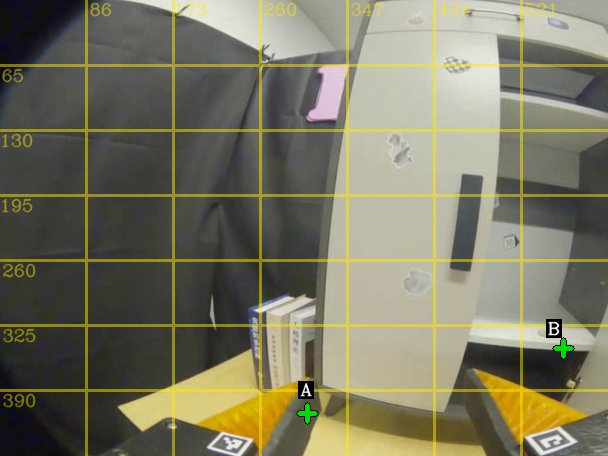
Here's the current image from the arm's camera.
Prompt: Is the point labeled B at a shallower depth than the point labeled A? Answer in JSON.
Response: {"result": false}

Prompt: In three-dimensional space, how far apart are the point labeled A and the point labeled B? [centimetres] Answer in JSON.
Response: {"result_cm": 49.0}

